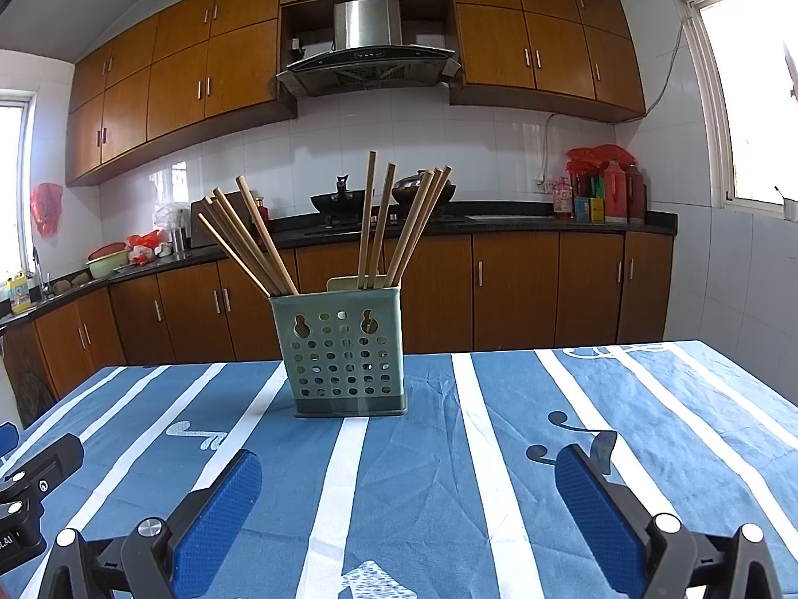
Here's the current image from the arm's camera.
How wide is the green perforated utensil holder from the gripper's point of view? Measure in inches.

5.0 inches

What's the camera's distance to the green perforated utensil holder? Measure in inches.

14.1 inches

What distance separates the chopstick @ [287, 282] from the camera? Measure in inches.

12.9 inches

